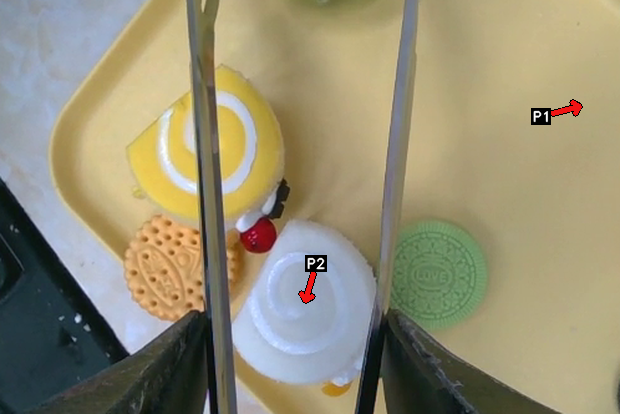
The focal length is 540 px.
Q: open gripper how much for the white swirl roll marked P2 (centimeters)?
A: Somewhere near 4.6 cm.
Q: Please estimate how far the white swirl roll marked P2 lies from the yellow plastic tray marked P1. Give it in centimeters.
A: Straight line: 13.2 cm.
